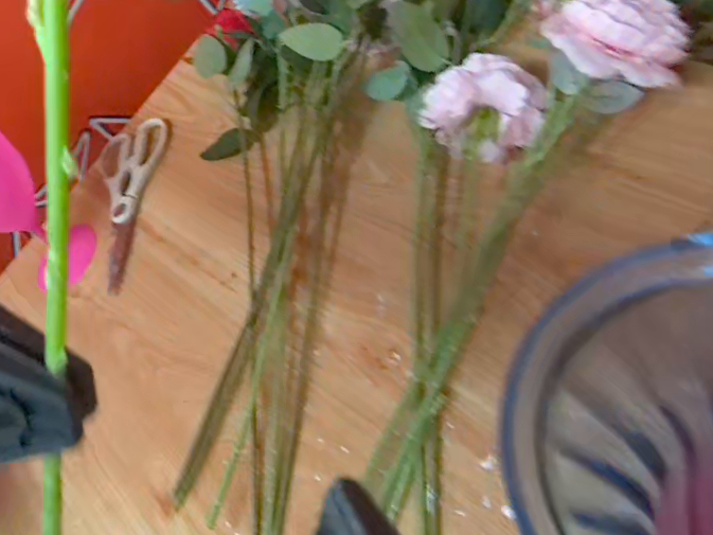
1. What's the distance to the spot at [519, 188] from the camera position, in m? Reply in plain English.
The range from the camera to the spot at [519, 188] is 0.517 meters.
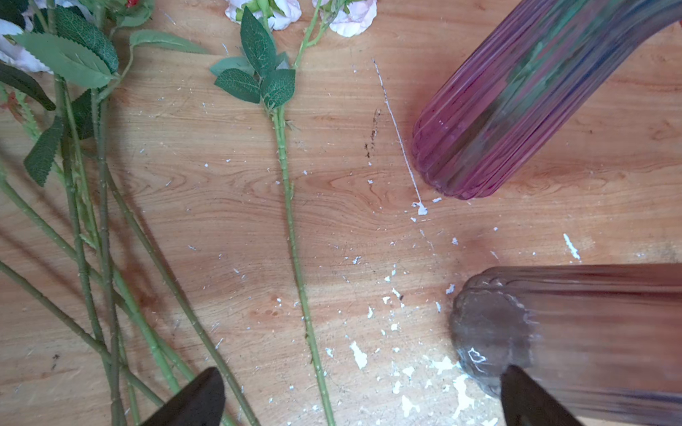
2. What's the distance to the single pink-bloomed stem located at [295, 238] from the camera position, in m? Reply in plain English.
The range from the camera to the single pink-bloomed stem located at [295, 238] is 0.255 meters.
